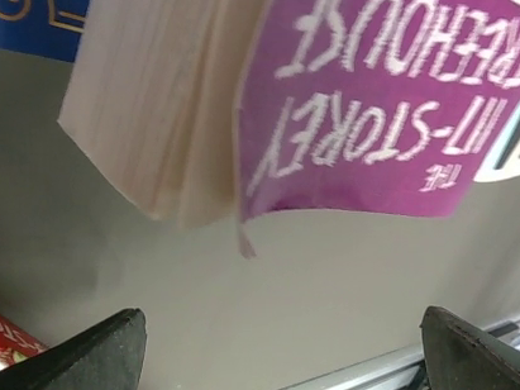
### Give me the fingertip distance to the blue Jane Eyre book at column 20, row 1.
0.103 meters

